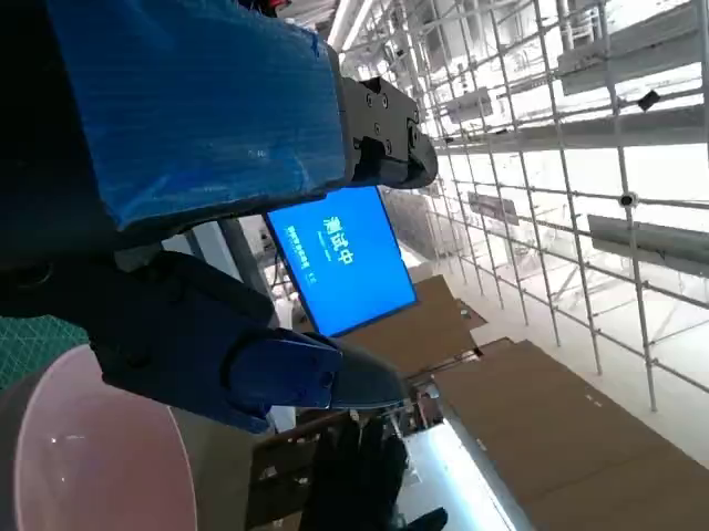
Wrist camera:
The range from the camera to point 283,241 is 133.2 centimeters.
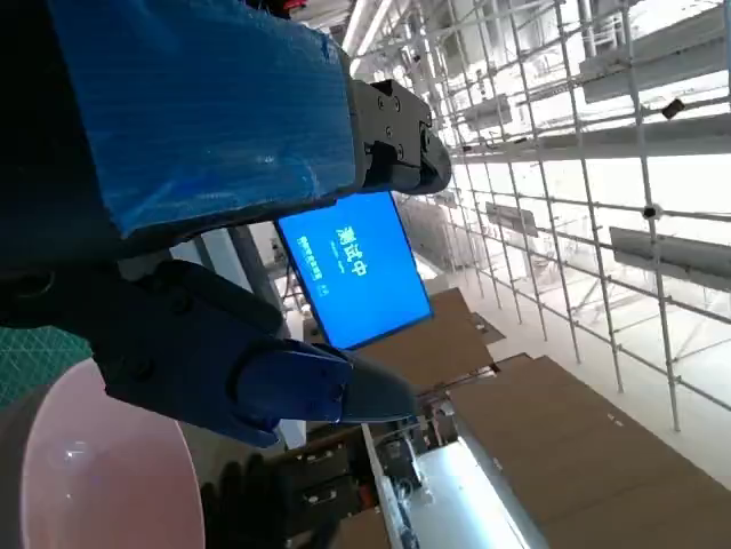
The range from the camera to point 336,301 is 140.2 centimeters.
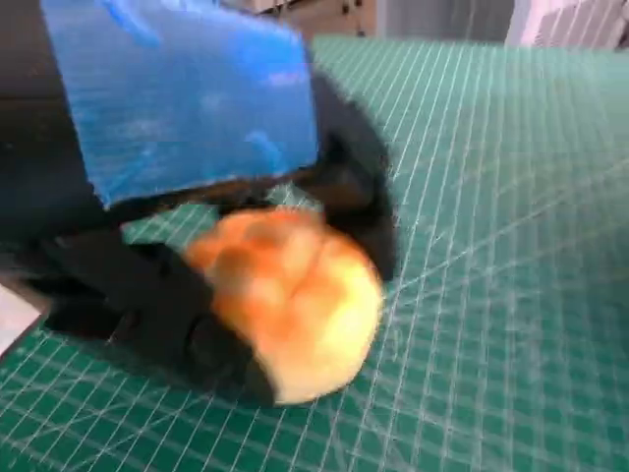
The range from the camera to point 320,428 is 13.7 centimeters.
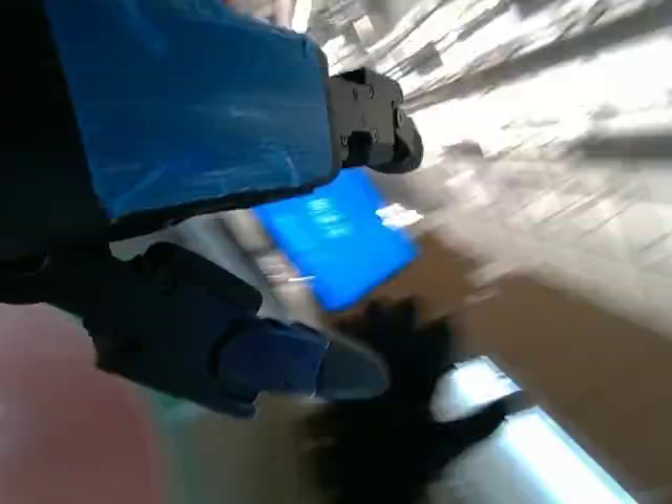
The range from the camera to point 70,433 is 31.0 centimeters.
